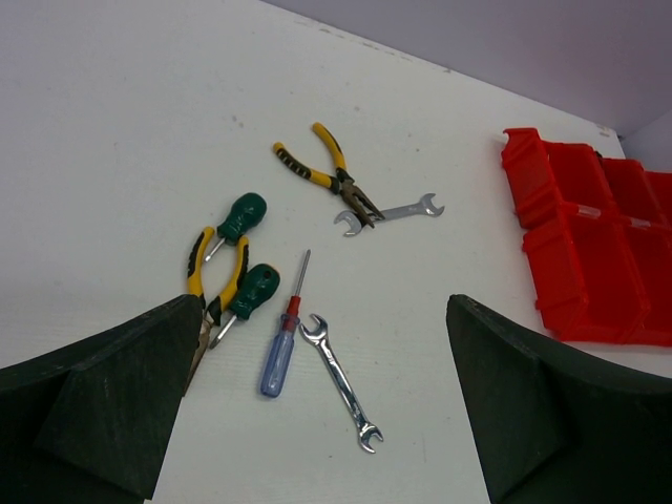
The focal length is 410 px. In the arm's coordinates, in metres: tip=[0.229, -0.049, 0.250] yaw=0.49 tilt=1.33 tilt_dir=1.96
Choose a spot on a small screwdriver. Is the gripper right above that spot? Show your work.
Small screwdriver: at (284, 341)
Going straight down, the gripper lands at: (223, 387)
Error right in the image ≈ 0.051 m
Error up in the image ≈ 0.044 m
Image right, in the arm's axes = (cos(yaw), sin(yaw)) = (cos(0.49), sin(0.49)) = (0.882, 0.471)
Image up, in the arm's axes = (-sin(yaw), cos(yaw)) = (-0.471, 0.882)
Move = error right × image right + error up × image up = 0.051 × (0.882, 0.471) + 0.044 × (-0.471, 0.882) = (0.024, 0.063) m
Goal = tip + move = (0.229, -0.049) + (0.024, 0.063) = (0.253, 0.014) m
Distance to move = √(0.024² + 0.063²) = 0.067 m
Lined up (within 0.02 m)? 0.067 ≥ 0.02, so no
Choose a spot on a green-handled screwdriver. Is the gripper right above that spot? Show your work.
Green-handled screwdriver: at (263, 278)
Going straight down, the gripper lands at: (223, 387)
Error right in the image ≈ 0.023 m
Error up in the image ≈ 0.101 m
Image right, in the arm's axes = (cos(yaw), sin(yaw)) = (cos(0.49), sin(0.49)) = (0.882, 0.471)
Image up, in the arm's axes = (-sin(yaw), cos(yaw)) = (-0.471, 0.882)
Move = error right × image right + error up × image up = 0.023 × (0.882, 0.471) + 0.101 × (-0.471, 0.882) = (-0.027, 0.100) m
Goal = tip + move = (0.229, -0.049) + (-0.027, 0.100) = (0.202, 0.051) m
Distance to move = √((-0.027)² + 0.100²) = 0.104 m
Lined up (within 0.02 m)? 0.104 ≥ 0.02, so no
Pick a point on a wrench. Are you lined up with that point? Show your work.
Wrench: at (316, 336)
Going straight down, the gripper lands at: (223, 387)
Error right in the image ≈ 0.088 m
Error up in the image ≈ 0.055 m
Image right, in the arm's axes = (cos(yaw), sin(yaw)) = (cos(0.49), sin(0.49)) = (0.882, 0.471)
Image up, in the arm's axes = (-sin(yaw), cos(yaw)) = (-0.471, 0.882)
Move = error right × image right + error up × image up = 0.088 × (0.882, 0.471) + 0.055 × (-0.471, 0.882) = (0.052, 0.090) m
Goal = tip + move = (0.229, -0.049) + (0.052, 0.090) = (0.281, 0.041) m
Distance to move = √(0.052² + 0.090²) = 0.104 m
Lined up (within 0.02 m)? 0.104 ≥ 0.02, so no
